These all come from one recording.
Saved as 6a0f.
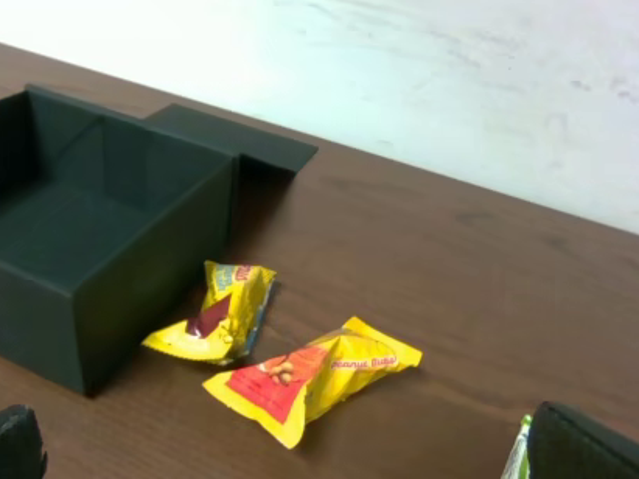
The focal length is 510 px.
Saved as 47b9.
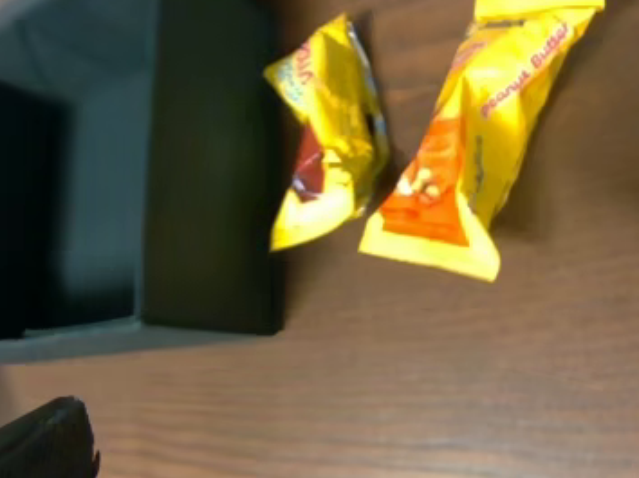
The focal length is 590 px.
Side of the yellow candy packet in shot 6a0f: left.
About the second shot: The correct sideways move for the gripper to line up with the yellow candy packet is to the right.
